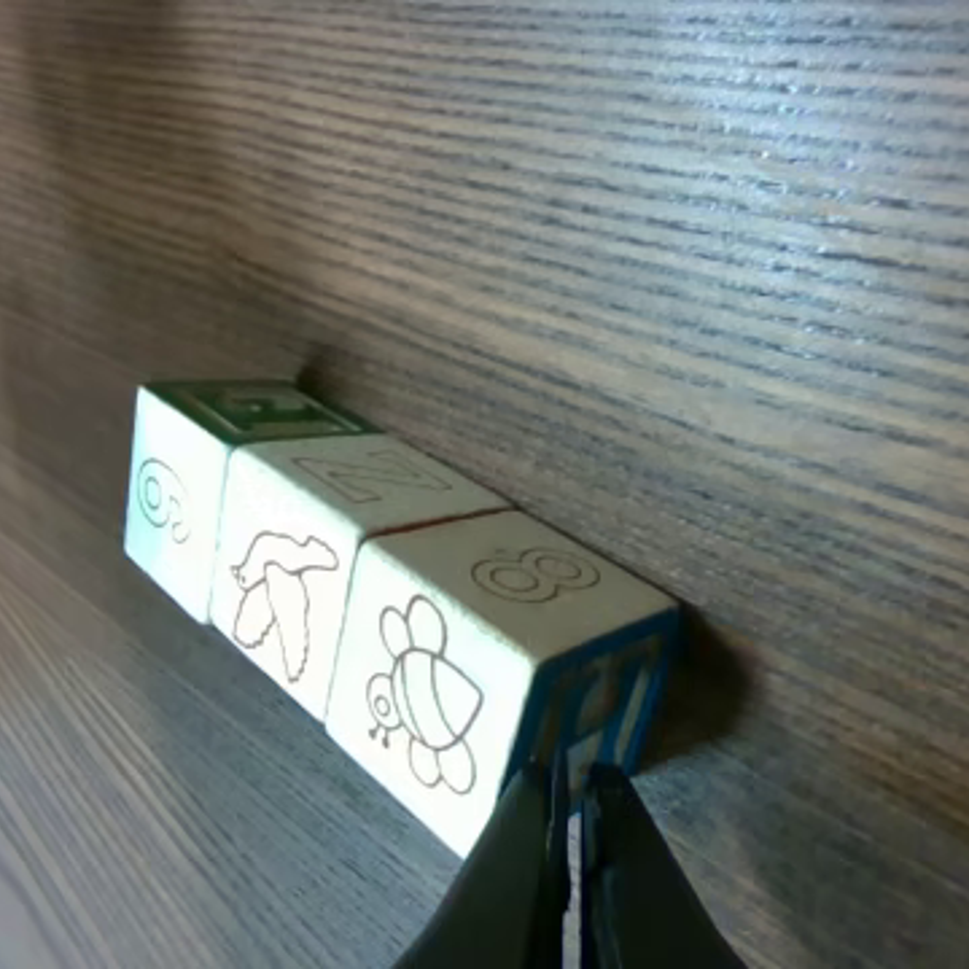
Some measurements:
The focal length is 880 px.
Q: What's the pale wooden cube at <507, 633>'s width? Measure in centimetres.
A: around 4.0cm
Q: Work out how far the bee cube at <200, 418> is from the camera's viewpoint. Measure in centimetres.
A: around 12.9cm
Q: what depth is the pale wooden cube at <507, 633> at
Measure in centimetres.
A: around 9.3cm
